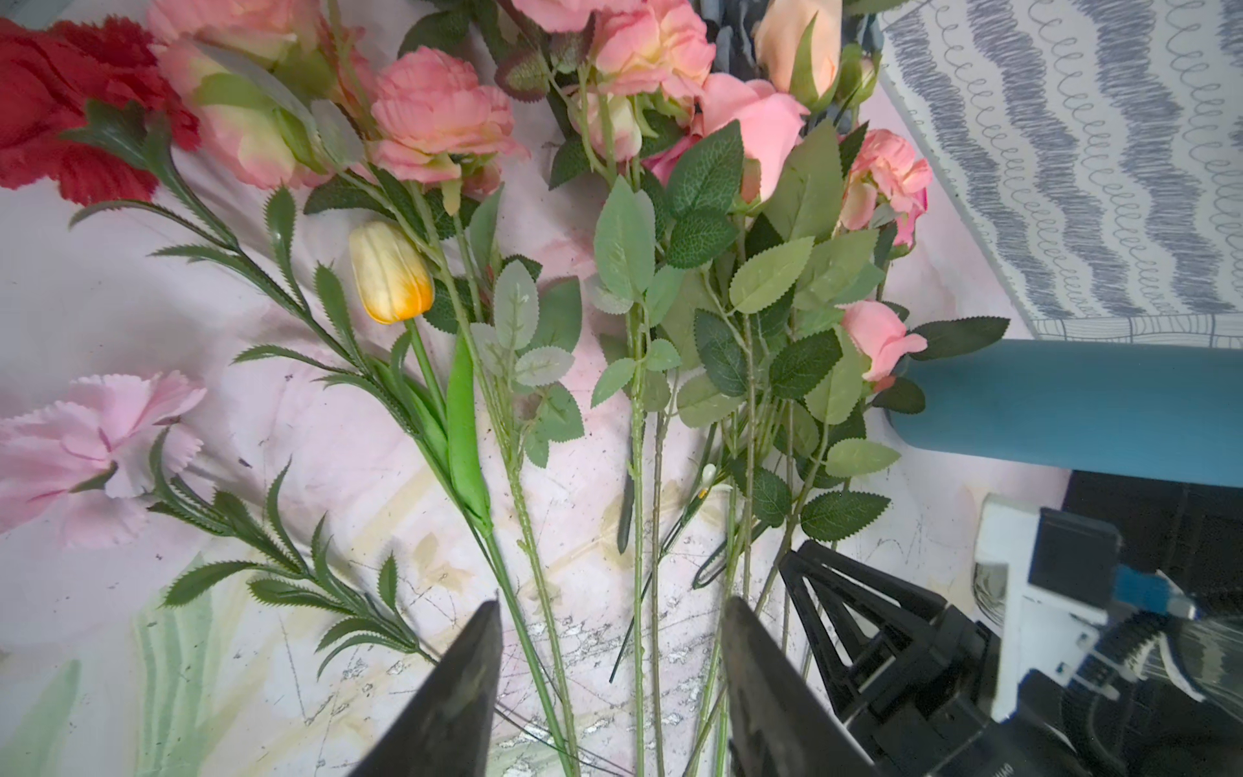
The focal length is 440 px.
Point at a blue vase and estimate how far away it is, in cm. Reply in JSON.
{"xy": [1115, 408], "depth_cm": 27.7}
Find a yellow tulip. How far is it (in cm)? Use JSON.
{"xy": [390, 270], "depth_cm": 19.6}
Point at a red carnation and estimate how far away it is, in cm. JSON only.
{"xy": [110, 68], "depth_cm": 14.0}
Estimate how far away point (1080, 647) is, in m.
0.19
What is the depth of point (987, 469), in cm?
50.2
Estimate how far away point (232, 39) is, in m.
0.14
